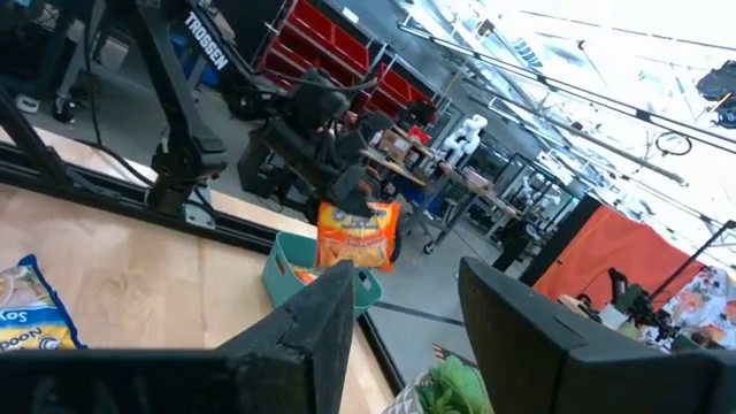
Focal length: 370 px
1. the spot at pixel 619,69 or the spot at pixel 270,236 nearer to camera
the spot at pixel 270,236
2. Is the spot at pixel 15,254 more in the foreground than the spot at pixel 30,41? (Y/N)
Y
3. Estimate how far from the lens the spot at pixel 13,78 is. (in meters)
2.06 metres
